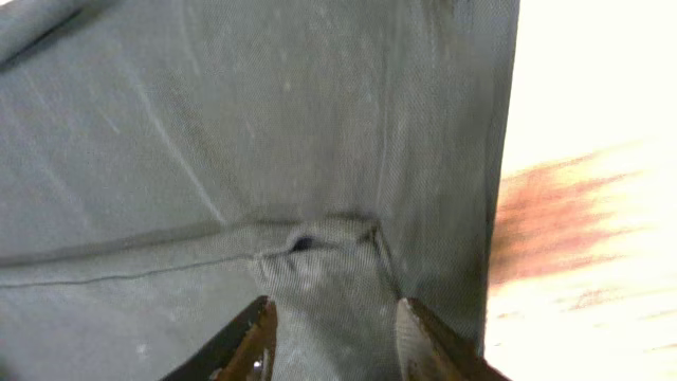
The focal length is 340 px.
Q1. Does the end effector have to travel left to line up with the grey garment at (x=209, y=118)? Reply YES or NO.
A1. YES

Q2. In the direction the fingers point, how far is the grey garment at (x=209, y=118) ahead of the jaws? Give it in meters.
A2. ~0.078 m

